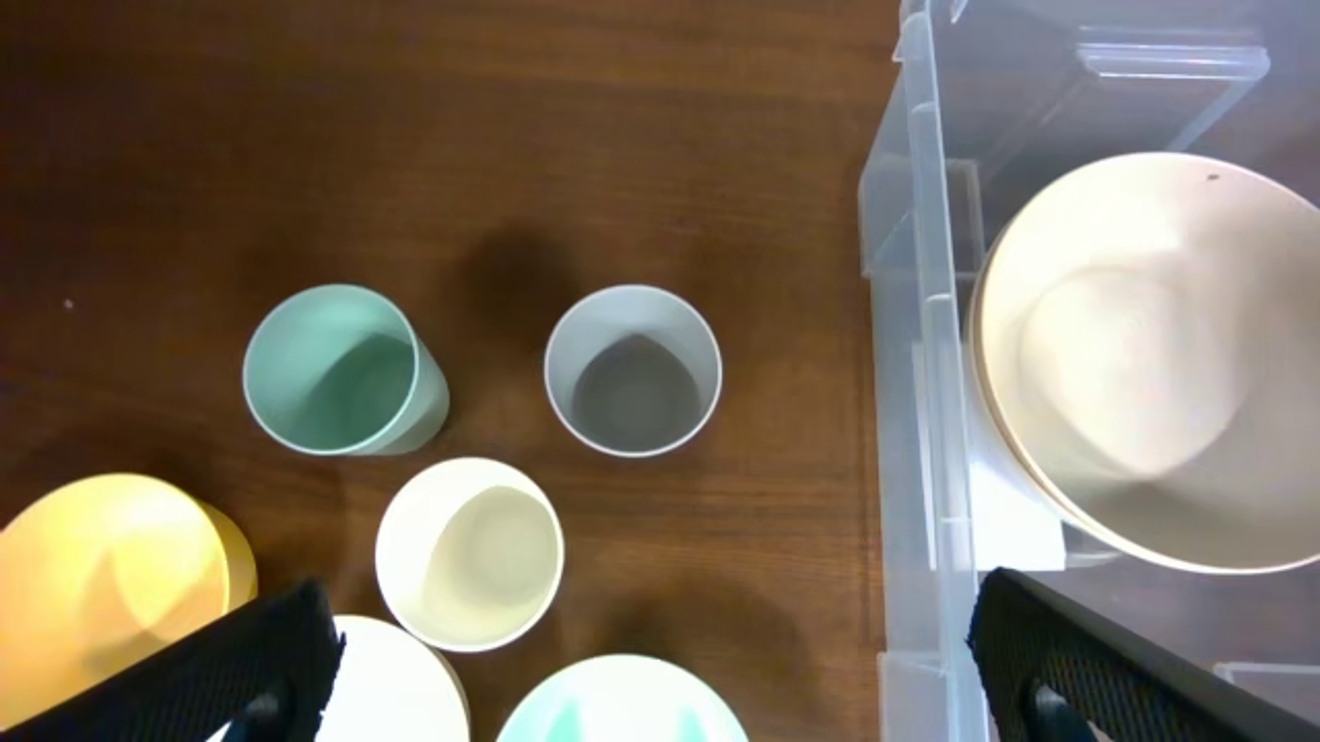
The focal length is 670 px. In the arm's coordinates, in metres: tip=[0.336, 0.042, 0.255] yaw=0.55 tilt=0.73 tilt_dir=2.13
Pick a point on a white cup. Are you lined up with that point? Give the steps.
White cup: pixel (634, 367)
Where the gripper would land, going straight down: (663, 572)
Error right in the picture ≈ -0.018 m
Error up in the picture ≈ 0.111 m
Picture right, in the arm's axes = (cos(yaw), sin(yaw)) = (cos(0.55), sin(0.55)) = (0.853, 0.523)
Picture up, in the arm's axes = (-sin(yaw), cos(yaw)) = (-0.523, 0.853)
Move = error right × picture right + error up × picture up = -0.018 × (0.853, 0.523) + 0.111 × (-0.523, 0.853) = (-0.073, 0.085) m
Target = tip + move = (0.336, 0.042) + (-0.073, 0.085) = (0.263, 0.127) m
Length of the move = √((-0.073)² + 0.085²) = 0.112 m
Lined up (within 0.02 m)? 0.112 ≥ 0.02, so no
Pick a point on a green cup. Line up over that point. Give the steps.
Green cup: pixel (345, 390)
Where the gripper would land, going straight down: (663, 572)
Error right in the picture ≈ -0.174 m
Error up in the picture ≈ 0.094 m
Picture right, in the arm's axes = (cos(yaw), sin(yaw)) = (cos(0.55), sin(0.55)) = (0.853, 0.523)
Picture up, in the arm's axes = (-sin(yaw), cos(yaw)) = (-0.523, 0.853)
Move = error right × picture right + error up × picture up = -0.174 × (0.853, 0.523) + 0.094 × (-0.523, 0.853) = (-0.198, -0.011) m
Target = tip + move = (0.336, 0.042) + (-0.198, -0.011) = (0.138, 0.031) m
Length of the move = √((-0.198)² + (-0.011)²) = 0.198 m
Lined up before the move (within 0.02 m)? 0.198 ≥ 0.02, so no
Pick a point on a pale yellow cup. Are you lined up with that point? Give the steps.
Pale yellow cup: pixel (126, 559)
Where the gripper would land, going straight down: (663, 572)
Error right in the picture ≈ -0.281 m
Error up in the picture ≈ 0.003 m
Picture right, in the arm's axes = (cos(yaw), sin(yaw)) = (cos(0.55), sin(0.55)) = (0.853, 0.523)
Picture up, in the arm's axes = (-sin(yaw), cos(yaw)) = (-0.523, 0.853)
Move = error right × picture right + error up × picture up = -0.281 × (0.853, 0.523) + 0.003 × (-0.523, 0.853) = (-0.241, -0.144) m
Target = tip + move = (0.336, 0.042) + (-0.241, -0.144) = (0.095, -0.102) m
Length of the move = √((-0.241)² + (-0.144)²) = 0.281 m
Lined up (within 0.02 m)? 0.281 ≥ 0.02, so no
